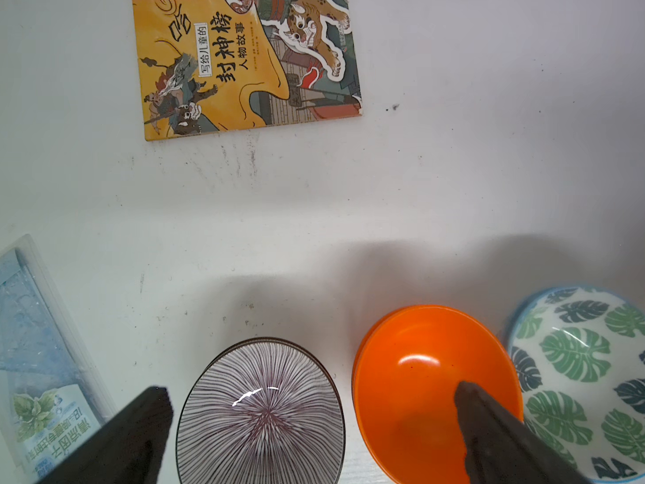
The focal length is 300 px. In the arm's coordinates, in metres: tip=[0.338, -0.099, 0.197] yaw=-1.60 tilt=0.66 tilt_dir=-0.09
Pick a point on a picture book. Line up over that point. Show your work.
Picture book: pixel (246, 37)
Where the gripper would land: (304, 327)
Error right in the image ≈ -0.063 m
Error up in the image ≈ 0.283 m
Image right, in the arm's axes = (cos(yaw), sin(yaw)) = (cos(-1.60), sin(-1.60)) = (-0.029, -1.000)
Image up, in the arm's axes = (-sin(yaw), cos(yaw)) = (1.000, -0.029)
Move = error right × image right + error up × image up = -0.063 × (-0.029, -1.000) + 0.283 × (1.000, -0.029) = (0.285, 0.055) m
Goal = tip + move = (0.338, -0.099) + (0.285, 0.055) = (0.623, -0.044) m
Length of the move = √(0.285² + 0.055²) = 0.290 m
Lined up before moving (within 0.02 m)? 0.290 ≥ 0.02, so no
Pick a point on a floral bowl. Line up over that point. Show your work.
Floral bowl: pixel (593, 361)
Where the gripper would land: (304, 327)
Error right in the image ≈ 0.241 m
Error up in the image ≈ -0.023 m
Image right, in the arm's axes = (cos(yaw), sin(yaw)) = (cos(-1.60), sin(-1.60)) = (-0.029, -1.000)
Image up, in the arm's axes = (-sin(yaw), cos(yaw)) = (1.000, -0.029)
Move = error right × image right + error up × image up = 0.241 × (-0.029, -1.000) + (-0.023) × (1.000, -0.029) = (-0.030, -0.240) m
Goal = tip + move = (0.338, -0.099) + (-0.030, -0.240) = (0.308, -0.339) m
Length of the move = √((-0.030)² + (-0.240)²) = 0.242 m
Lined up before moving (within 0.02 m)? 0.242 ≥ 0.02, so no
